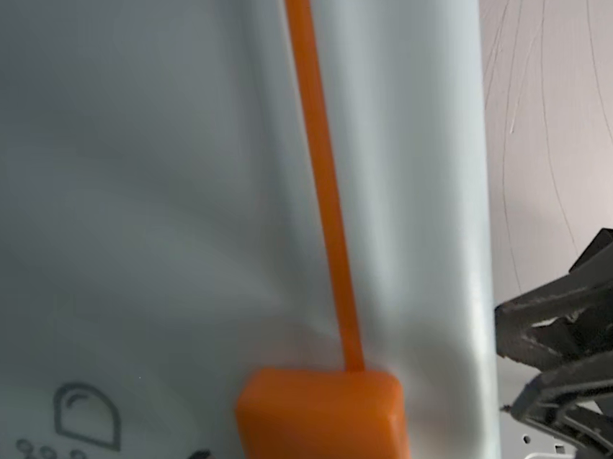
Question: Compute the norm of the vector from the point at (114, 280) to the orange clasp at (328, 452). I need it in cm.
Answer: 5.4 centimetres

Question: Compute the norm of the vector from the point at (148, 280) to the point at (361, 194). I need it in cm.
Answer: 4.7 centimetres

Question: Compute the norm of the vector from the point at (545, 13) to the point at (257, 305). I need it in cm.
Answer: 59.5 centimetres

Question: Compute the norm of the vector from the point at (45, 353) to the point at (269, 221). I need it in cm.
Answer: 5.9 centimetres

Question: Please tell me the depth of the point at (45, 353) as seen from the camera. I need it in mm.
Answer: 117 millimetres

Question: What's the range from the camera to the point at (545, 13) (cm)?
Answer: 54.1 centimetres

